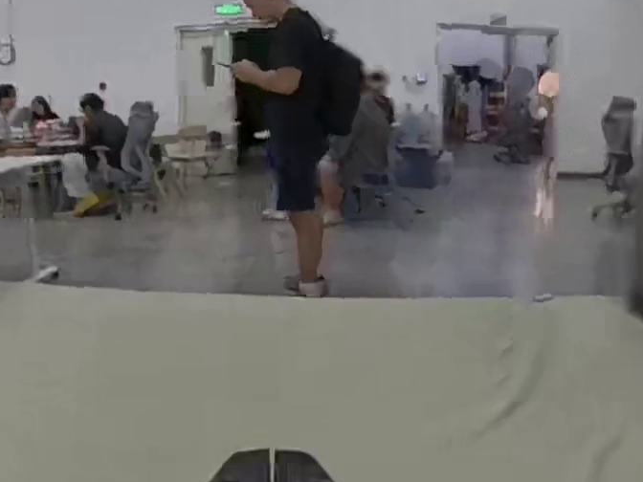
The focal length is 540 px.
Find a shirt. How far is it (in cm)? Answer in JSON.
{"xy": [297, 47], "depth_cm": 228.8}
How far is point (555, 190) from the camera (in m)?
6.072
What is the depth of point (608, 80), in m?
6.452
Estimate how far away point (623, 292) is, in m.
2.742
